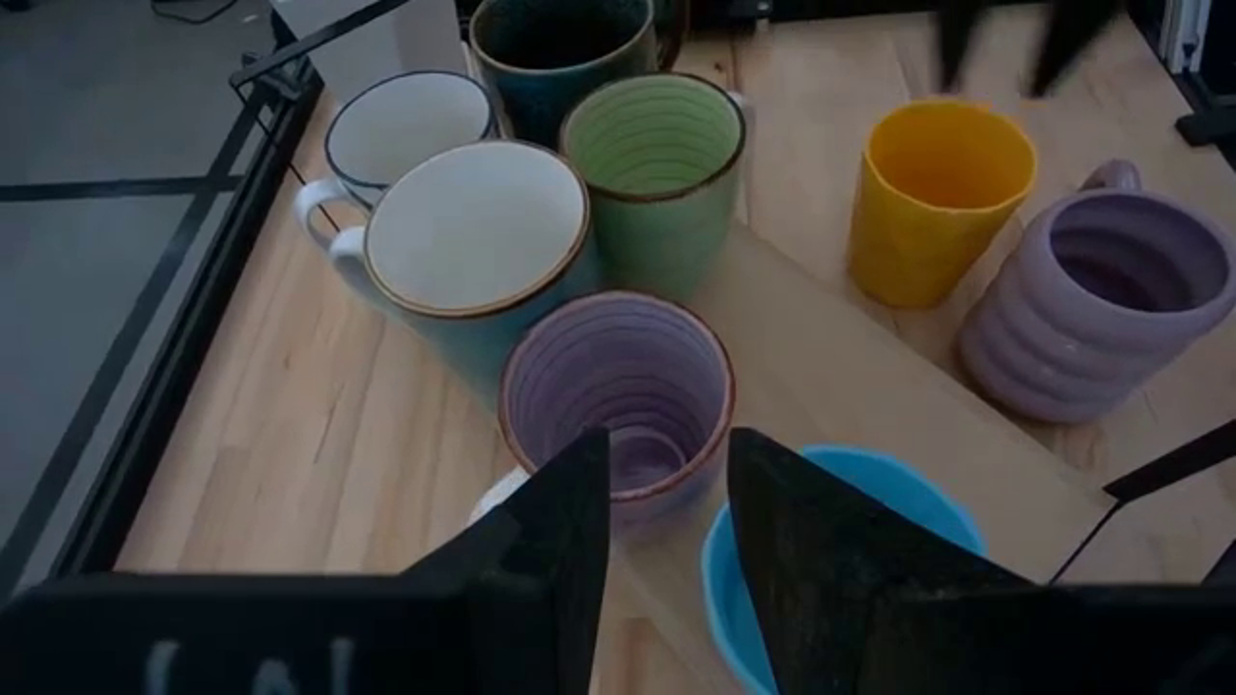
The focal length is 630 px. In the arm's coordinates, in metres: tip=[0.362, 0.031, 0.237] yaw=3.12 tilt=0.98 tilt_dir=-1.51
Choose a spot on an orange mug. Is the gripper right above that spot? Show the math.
Orange mug: pixel (947, 180)
Spot straight below the gripper: (703, 661)
Offset right in the picture ~ 0.171 m
Offset up in the picture ~ 0.266 m
Picture right, in the arm's axes = (cos(yaw), sin(yaw)) = (cos(3.12), sin(3.12)) = (-1.000, 0.022)
Picture up, in the arm's axes = (-sin(yaw), cos(yaw)) = (-0.022, -1.000)
Move = offset right * picture right + offset up * picture up = 0.171 * (-1.000, 0.022) + 0.266 * (-0.022, -1.000) = (-0.177, -0.262) m
New position = tip + move = (0.362, 0.031) + (-0.177, -0.262) = (0.185, -0.231) m
Length of the move = sqrt((-0.177)**2 + (-0.262)**2) = 0.316 m
Lined up (within 0.02 m)? 0.316 >= 0.02, so no
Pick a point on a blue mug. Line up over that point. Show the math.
Blue mug: pixel (873, 472)
Spot straight below the gripper: (703, 661)
Offset right in the picture ~ 0.061 m
Offset up in the picture ~ 0.042 m
Picture right, in the arm's axes = (cos(yaw), sin(yaw)) = (cos(3.12), sin(3.12)) = (-1.000, 0.022)
Picture up, in the arm's axes = (-sin(yaw), cos(yaw)) = (-0.022, -1.000)
Move = offset right * picture right + offset up * picture up = 0.061 * (-1.000, 0.022) + 0.042 * (-0.022, -1.000) = (-0.062, -0.041) m
New position = tip + move = (0.362, 0.031) + (-0.062, -0.041) = (0.300, -0.010) m
Length of the move = sqrt((-0.062)**2 + (-0.041)**2) = 0.074 m
Lined up before moving (within 0.02 m)? 0.074 >= 0.02, so no
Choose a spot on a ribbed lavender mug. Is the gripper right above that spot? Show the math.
Ribbed lavender mug: pixel (1109, 232)
Spot straight below the gripper: (703, 661)
Offset right in the picture ~ 0.219 m
Offset up in the picture ~ 0.185 m
Picture right, in the arm's axes = (cos(yaw), sin(yaw)) = (cos(3.12), sin(3.12)) = (-1.000, 0.022)
Picture up, in the arm's axes = (-sin(yaw), cos(yaw)) = (-0.022, -1.000)
Move = offset right * picture right + offset up * picture up = 0.219 * (-1.000, 0.022) + 0.185 * (-0.022, -1.000) = (-0.223, -0.180) m
New position = tip + move = (0.362, 0.031) + (-0.223, -0.180) = (0.139, -0.149) m
Length of the move = sqrt((-0.223)**2 + (-0.180)**2) = 0.287 m
Lined up (within 0.02 m)? 0.287 >= 0.02, so no
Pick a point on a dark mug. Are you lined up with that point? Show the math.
Dark mug: pixel (555, 47)
Spot straight below the gripper: (703, 661)
Offset right in the picture ~ -0.061 m
Offset up in the picture ~ 0.306 m
Picture right, in the arm's axes = (cos(yaw), sin(yaw)) = (cos(3.12), sin(3.12)) = (-1.000, 0.022)
Picture up, in the arm's axes = (-sin(yaw), cos(yaw)) = (-0.022, -1.000)
Move = offset right * picture right + offset up * picture up = -0.061 * (-1.000, 0.022) + 0.306 * (-0.022, -1.000) = (0.054, -0.307) m
New position = tip + move = (0.362, 0.031) + (0.054, -0.307) = (0.416, -0.276) m
Length of the move = sqrt(0.054**2 + (-0.307)**2) = 0.312 m
Lined up (within 0.02 m)? 0.312 >= 0.02, so no
